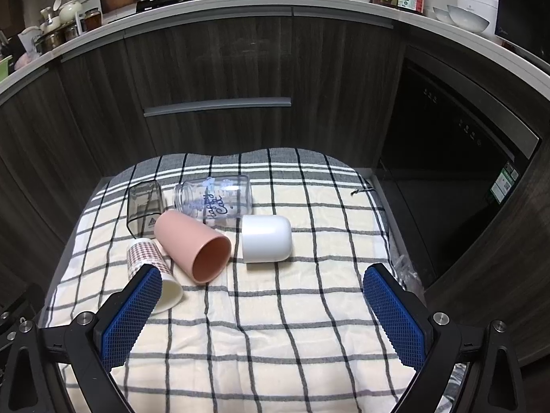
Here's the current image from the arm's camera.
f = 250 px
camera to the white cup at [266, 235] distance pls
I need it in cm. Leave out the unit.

31.4

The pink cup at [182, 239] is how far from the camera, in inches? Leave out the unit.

12.1

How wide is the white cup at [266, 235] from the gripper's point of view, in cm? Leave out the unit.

6.6

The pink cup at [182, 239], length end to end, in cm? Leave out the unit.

12.1

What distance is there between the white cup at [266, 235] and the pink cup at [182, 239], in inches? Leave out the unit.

4.4

